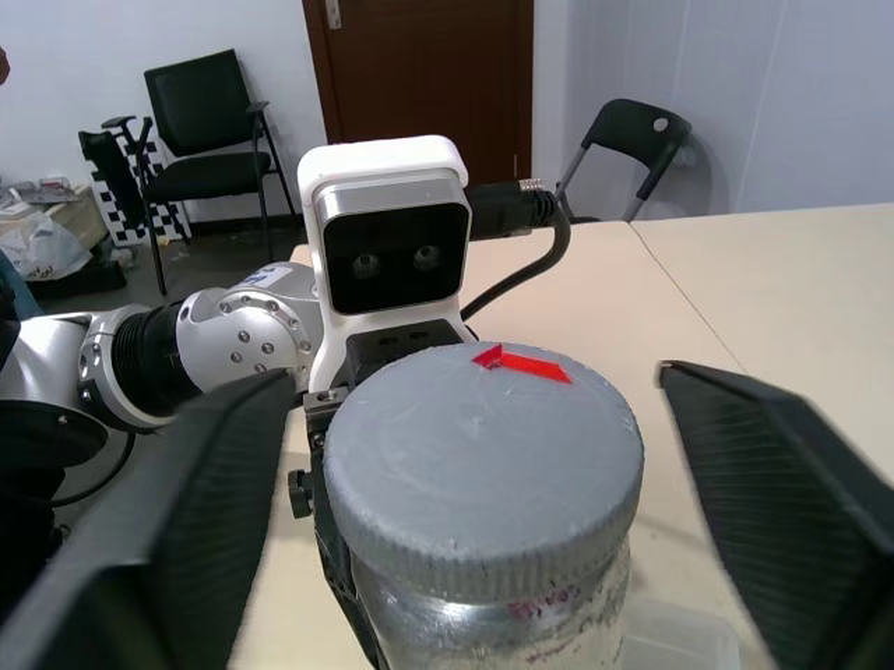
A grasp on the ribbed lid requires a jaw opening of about 44 millimeters.
